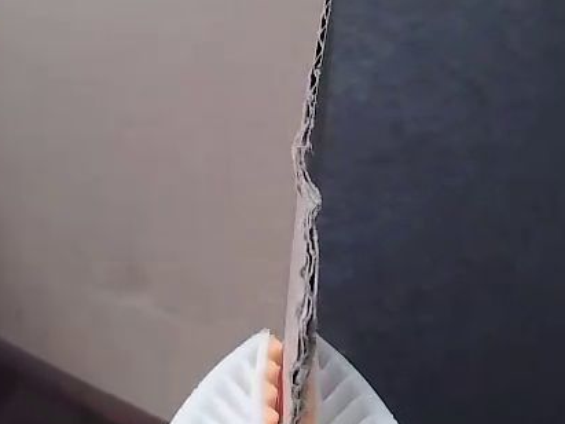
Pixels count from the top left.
more remote of the spot at (484, 328) and the spot at (407, 149): The spot at (407, 149)
measured distance the spot at (484, 328) to the spot at (396, 371): 4 cm
the spot at (521, 292) camera range: 31 cm
the spot at (521, 292)–the spot at (26, 416) distance: 23 cm
camera-to-spot at (396, 371) distance: 30 cm
the spot at (540, 238) range from camera: 32 cm
the spot at (531, 99) distance from viewpoint: 37 cm
